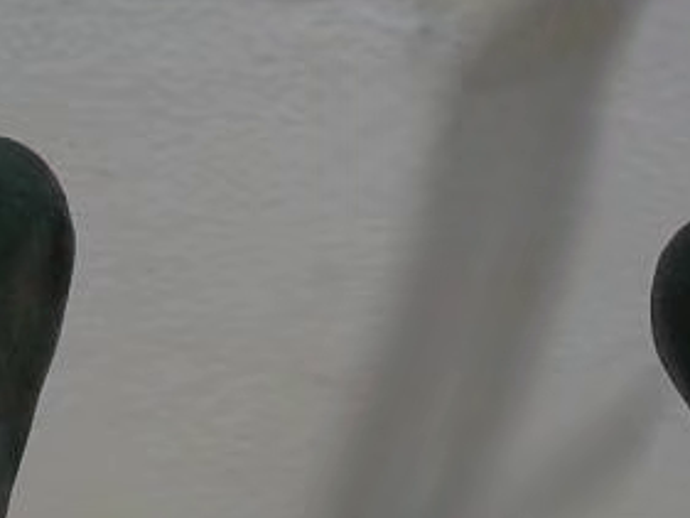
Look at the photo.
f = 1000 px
camera-to-point at [42, 42] distance: 21.3 cm
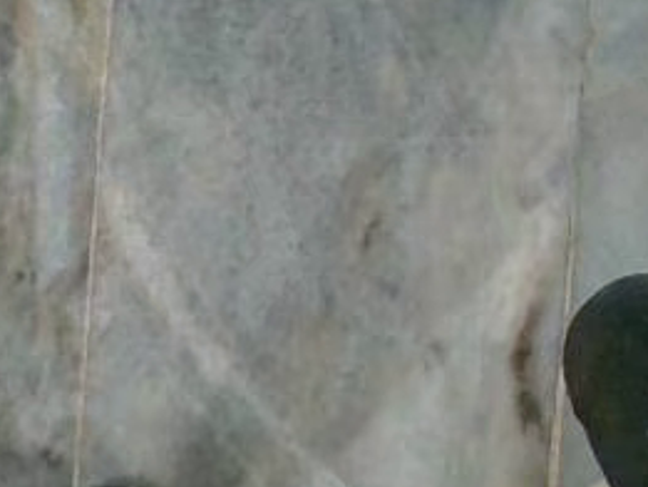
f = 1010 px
camera-to-point at [105, 227] distance: 64.9 cm
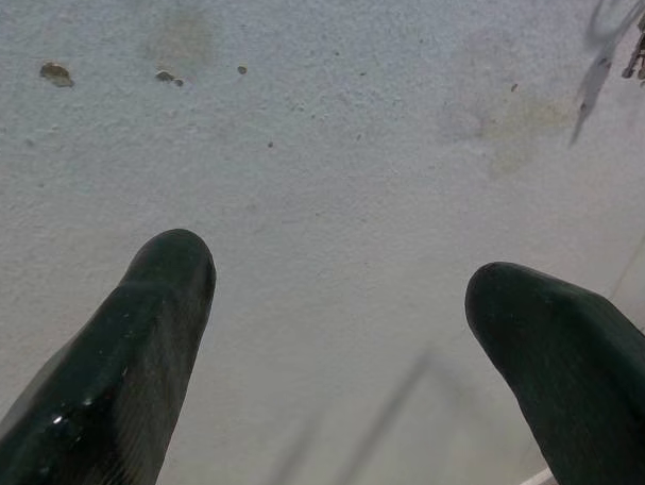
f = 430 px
camera-to-point at [431, 169] distance: 24.1 cm
